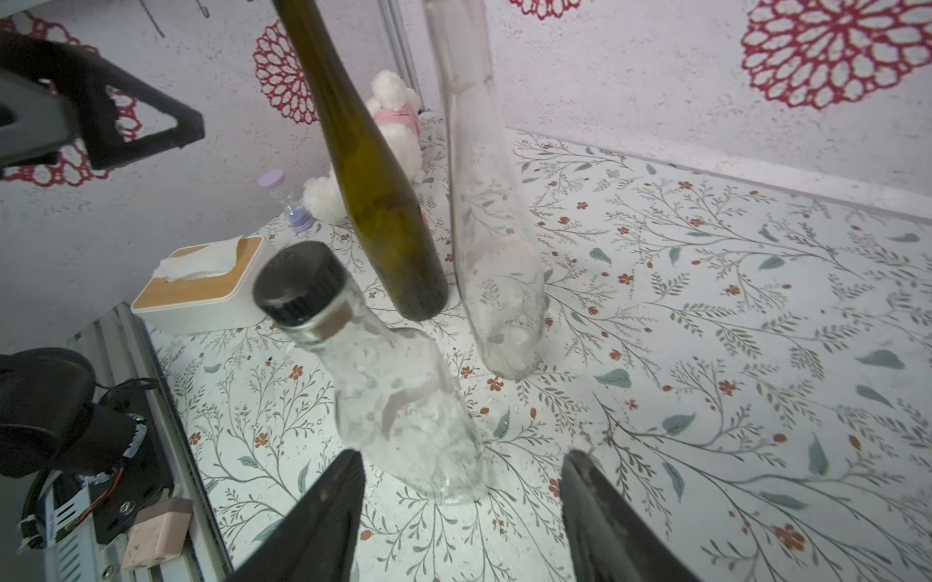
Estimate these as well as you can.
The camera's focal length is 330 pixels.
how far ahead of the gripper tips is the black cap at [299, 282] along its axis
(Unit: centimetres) 3.1 centimetres
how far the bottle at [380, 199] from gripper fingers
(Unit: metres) 0.258 metres
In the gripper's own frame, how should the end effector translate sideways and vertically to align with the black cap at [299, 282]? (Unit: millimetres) 53 millimetres left, 42 millimetres up
